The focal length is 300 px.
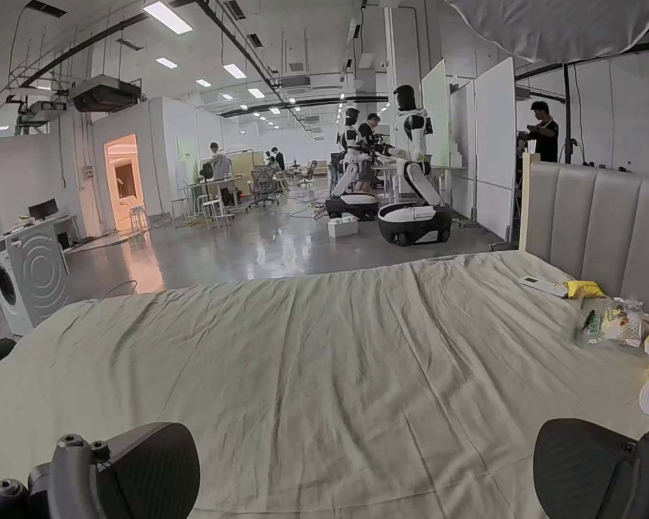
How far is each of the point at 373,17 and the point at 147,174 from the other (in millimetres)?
6145

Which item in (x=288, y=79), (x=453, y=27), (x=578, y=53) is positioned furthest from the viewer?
(x=288, y=79)

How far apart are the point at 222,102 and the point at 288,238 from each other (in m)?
5.350

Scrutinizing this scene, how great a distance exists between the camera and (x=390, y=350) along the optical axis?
55.9cm

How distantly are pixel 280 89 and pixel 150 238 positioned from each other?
4.746 metres

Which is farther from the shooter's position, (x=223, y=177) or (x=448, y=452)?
(x=223, y=177)

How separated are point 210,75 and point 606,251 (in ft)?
27.450

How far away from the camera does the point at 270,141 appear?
6.818 metres

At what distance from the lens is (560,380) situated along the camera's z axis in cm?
37.8

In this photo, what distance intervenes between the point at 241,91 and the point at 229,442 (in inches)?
321.85

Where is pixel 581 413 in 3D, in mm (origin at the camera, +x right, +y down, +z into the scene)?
(387, 234, 300)

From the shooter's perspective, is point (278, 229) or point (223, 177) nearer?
point (278, 229)

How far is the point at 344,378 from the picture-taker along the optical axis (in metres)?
0.498

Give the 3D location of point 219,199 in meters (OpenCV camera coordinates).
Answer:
(-1.866, -1.059, 5.091)

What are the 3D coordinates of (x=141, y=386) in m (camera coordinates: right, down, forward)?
(-0.380, 0.245, 0.510)

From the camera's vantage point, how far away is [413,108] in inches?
101.63

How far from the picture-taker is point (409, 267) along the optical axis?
37.86 inches

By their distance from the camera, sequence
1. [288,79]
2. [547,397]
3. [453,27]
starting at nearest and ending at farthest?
1. [547,397]
2. [453,27]
3. [288,79]

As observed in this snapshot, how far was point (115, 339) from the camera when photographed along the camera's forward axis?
0.697m

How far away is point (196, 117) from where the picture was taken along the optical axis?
6897mm

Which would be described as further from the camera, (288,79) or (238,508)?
(288,79)

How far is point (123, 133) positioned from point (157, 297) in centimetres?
727.9

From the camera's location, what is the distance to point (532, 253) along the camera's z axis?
0.930 m
